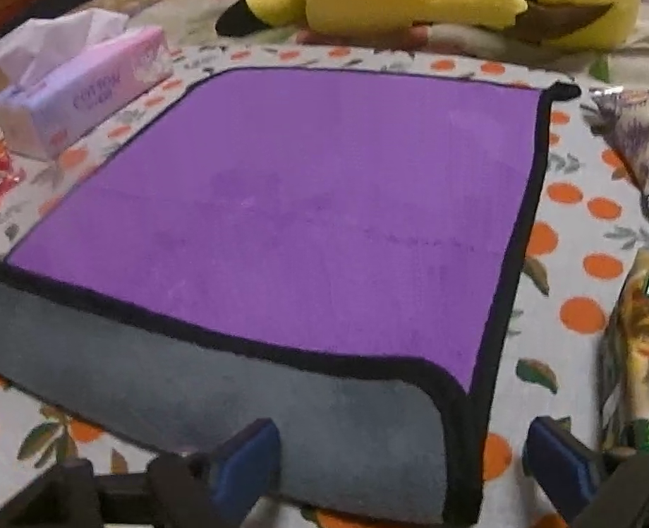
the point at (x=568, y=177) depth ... 27.7 cm.
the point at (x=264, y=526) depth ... 16.0 cm.
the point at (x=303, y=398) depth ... 17.9 cm.
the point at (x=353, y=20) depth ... 47.4 cm.
